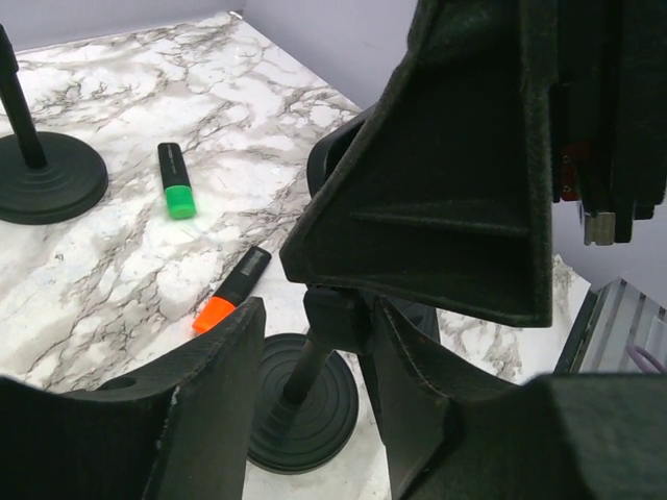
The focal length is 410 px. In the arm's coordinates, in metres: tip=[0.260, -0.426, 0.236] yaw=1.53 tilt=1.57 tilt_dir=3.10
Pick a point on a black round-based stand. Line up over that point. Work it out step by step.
Black round-based stand: at (52, 193)
Where the gripper would land: (318, 306)
Error right in the picture ≈ -0.210 m
Error up in the picture ≈ 0.201 m
Picture right, in the arm's axes = (cos(yaw), sin(yaw)) = (cos(1.53), sin(1.53)) = (0.041, 0.999)
Picture up, in the arm's axes = (-sin(yaw), cos(yaw)) = (-0.999, 0.041)
Move = error right × picture right + error up × picture up = -0.210 × (0.041, 0.999) + 0.201 × (-0.999, 0.041) = (-0.209, -0.202) m
Goal = tip + move = (0.260, -0.426) + (-0.209, -0.202) = (0.051, -0.628) m
Length of the move = √((-0.209)² + (-0.202)²) = 0.291 m
Lined up already (within 0.02 m)? 0.291 ≥ 0.02, so no
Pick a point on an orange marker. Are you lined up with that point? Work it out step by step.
Orange marker: at (246, 273)
Where the gripper would land: (318, 306)
Error right in the picture ≈ -0.025 m
Error up in the picture ≈ 0.152 m
Picture right, in the arm's axes = (cos(yaw), sin(yaw)) = (cos(1.53), sin(1.53)) = (0.041, 0.999)
Picture up, in the arm's axes = (-sin(yaw), cos(yaw)) = (-0.999, 0.041)
Move = error right × picture right + error up × picture up = -0.025 × (0.041, 0.999) + 0.152 × (-0.999, 0.041) = (-0.153, -0.019) m
Goal = tip + move = (0.260, -0.426) + (-0.153, -0.019) = (0.107, -0.445) m
Length of the move = √((-0.153)² + (-0.019)²) = 0.154 m
Lined up (within 0.02 m)? 0.154 ≥ 0.02, so no
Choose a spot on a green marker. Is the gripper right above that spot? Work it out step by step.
Green marker: at (177, 188)
Where the gripper would land: (318, 306)
Error right in the picture ≈ -0.109 m
Error up in the picture ≈ 0.240 m
Picture right, in the arm's axes = (cos(yaw), sin(yaw)) = (cos(1.53), sin(1.53)) = (0.041, 0.999)
Picture up, in the arm's axes = (-sin(yaw), cos(yaw)) = (-0.999, 0.041)
Move = error right × picture right + error up × picture up = -0.109 × (0.041, 0.999) + 0.240 × (-0.999, 0.041) = (-0.244, -0.099) m
Goal = tip + move = (0.260, -0.426) + (-0.244, -0.099) = (0.016, -0.525) m
Length of the move = √((-0.244)² + (-0.099)²) = 0.263 m
Lined up (within 0.02 m)? 0.263 ≥ 0.02, so no
